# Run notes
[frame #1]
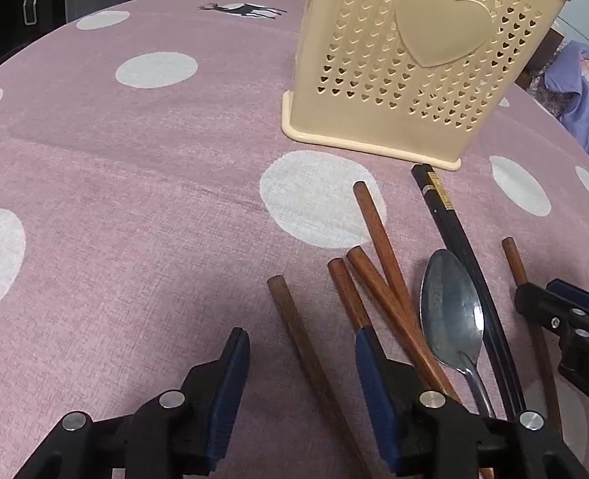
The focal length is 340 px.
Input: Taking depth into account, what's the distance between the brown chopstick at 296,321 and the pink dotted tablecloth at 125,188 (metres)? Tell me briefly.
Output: Best guess: 0.111 meters.
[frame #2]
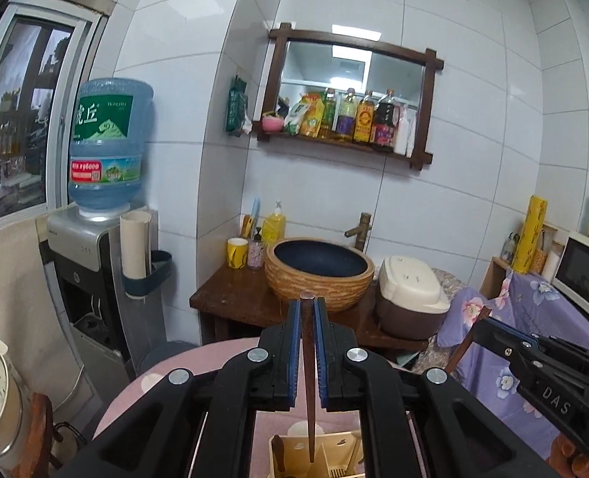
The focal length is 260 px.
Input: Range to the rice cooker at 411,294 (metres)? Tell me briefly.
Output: Close to 0.637 meters.
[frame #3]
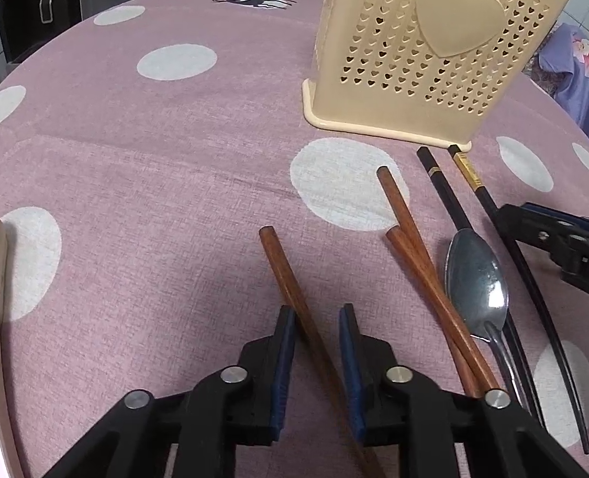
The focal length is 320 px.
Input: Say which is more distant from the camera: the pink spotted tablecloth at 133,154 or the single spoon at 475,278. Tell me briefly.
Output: Farther: the pink spotted tablecloth
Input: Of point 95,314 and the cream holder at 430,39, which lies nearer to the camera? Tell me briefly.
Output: Closer: point 95,314
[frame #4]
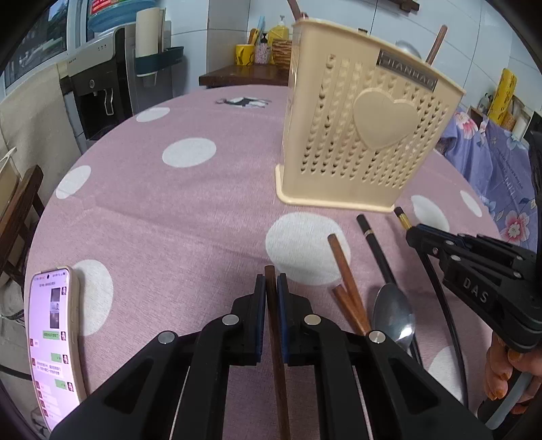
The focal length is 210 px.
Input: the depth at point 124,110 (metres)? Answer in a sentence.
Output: It's about 0.457 meters away.
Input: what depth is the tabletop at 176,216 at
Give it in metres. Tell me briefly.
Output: 0.169 meters from the camera.
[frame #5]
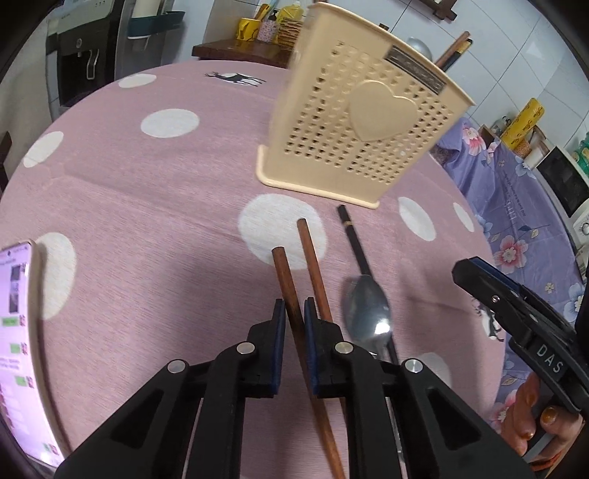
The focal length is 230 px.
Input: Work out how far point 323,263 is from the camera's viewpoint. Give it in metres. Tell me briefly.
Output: Approximately 0.170 meters.
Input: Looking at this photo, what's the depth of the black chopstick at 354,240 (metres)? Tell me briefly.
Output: Looks like 0.189 meters.
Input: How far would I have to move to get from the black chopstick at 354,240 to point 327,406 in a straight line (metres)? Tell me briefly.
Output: roughly 0.133 meters
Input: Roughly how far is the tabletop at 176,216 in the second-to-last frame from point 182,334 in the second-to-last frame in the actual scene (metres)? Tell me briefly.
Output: Close to 0.101 meters.
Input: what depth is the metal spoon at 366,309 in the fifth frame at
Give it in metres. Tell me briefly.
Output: Approximately 0.142 meters.
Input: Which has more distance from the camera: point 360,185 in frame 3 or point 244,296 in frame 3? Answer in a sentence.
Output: Point 360,185 in frame 3 is more distant.
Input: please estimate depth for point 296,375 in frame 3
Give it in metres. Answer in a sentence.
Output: Point 296,375 in frame 3 sits about 0.120 meters away.
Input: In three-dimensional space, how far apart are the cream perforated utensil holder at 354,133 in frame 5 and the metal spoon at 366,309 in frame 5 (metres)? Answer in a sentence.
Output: My estimate is 0.128 meters.
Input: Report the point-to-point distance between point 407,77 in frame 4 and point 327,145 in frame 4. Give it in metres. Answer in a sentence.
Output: I'd say 0.082 meters.
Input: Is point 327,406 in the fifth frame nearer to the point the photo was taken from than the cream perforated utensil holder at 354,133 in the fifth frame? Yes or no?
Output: Yes
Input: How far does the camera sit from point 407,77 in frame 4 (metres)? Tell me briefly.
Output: 0.088 meters from the camera.
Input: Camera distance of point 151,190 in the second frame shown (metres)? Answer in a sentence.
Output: That's 0.759 meters.
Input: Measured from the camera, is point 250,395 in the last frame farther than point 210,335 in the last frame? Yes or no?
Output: No
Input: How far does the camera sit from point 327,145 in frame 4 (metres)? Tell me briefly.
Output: 0.143 meters.
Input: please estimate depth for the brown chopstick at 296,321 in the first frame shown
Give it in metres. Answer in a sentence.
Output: I'd say 0.137 meters.
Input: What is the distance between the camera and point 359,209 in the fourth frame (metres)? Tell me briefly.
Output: About 0.195 meters from the camera.
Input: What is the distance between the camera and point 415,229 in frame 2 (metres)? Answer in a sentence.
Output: Point 415,229 in frame 2 sits about 1.062 meters away.
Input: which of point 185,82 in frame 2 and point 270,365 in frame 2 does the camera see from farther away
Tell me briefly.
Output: Farther: point 185,82 in frame 2
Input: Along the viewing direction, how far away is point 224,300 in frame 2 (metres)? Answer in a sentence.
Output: That's 0.795 meters.
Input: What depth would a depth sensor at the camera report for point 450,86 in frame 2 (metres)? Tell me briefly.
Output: Close to 0.840 meters.
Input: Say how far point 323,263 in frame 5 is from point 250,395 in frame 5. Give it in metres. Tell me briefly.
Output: roughly 0.117 meters
